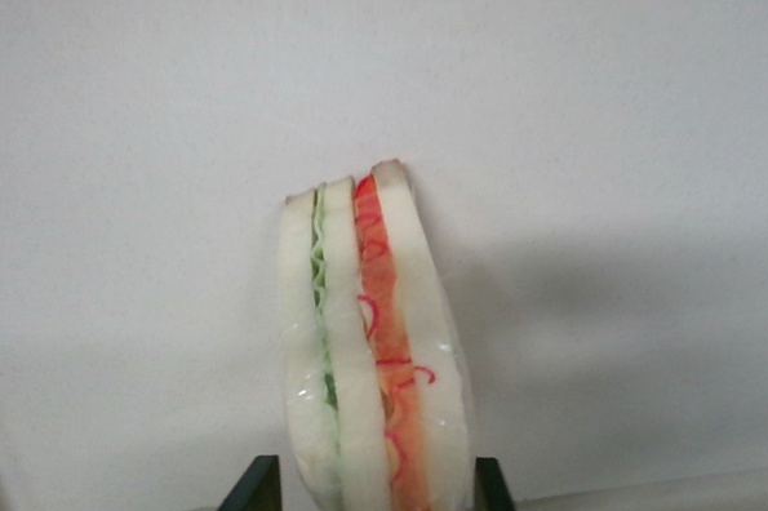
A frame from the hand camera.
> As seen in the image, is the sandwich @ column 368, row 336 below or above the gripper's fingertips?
above
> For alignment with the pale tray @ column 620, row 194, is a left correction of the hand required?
nope
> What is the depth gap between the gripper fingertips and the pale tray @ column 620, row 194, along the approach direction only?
4.1 centimeters
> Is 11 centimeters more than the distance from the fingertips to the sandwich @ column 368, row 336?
yep
